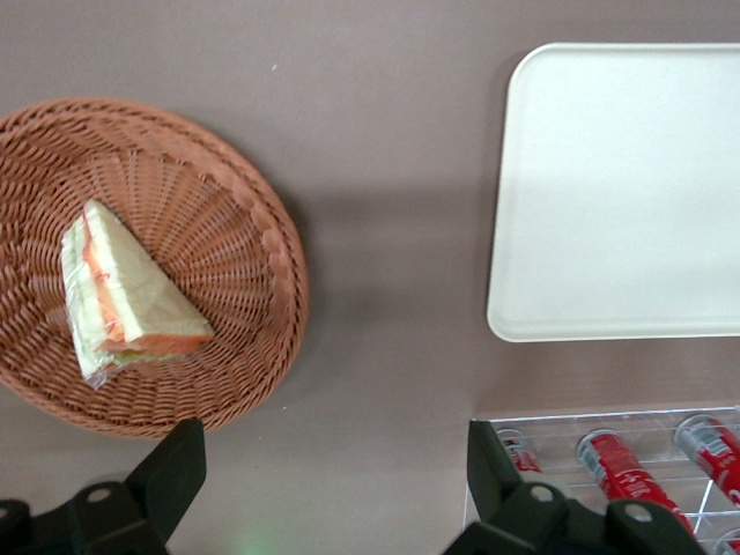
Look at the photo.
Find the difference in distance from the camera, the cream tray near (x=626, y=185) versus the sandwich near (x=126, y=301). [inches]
3.2in.
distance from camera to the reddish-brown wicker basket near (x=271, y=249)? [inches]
15.1in.
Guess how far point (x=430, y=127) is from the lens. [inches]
14.9in.
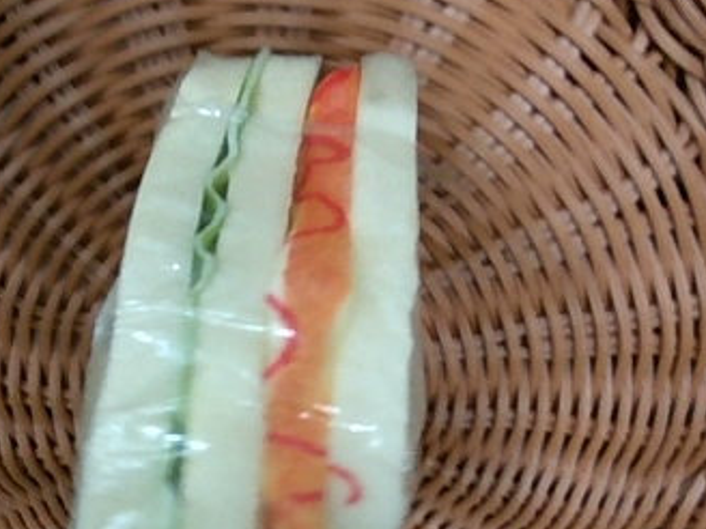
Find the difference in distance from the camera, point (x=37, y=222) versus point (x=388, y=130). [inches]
1.4in.
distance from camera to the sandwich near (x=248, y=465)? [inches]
4.9in.
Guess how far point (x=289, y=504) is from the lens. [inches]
4.9in.
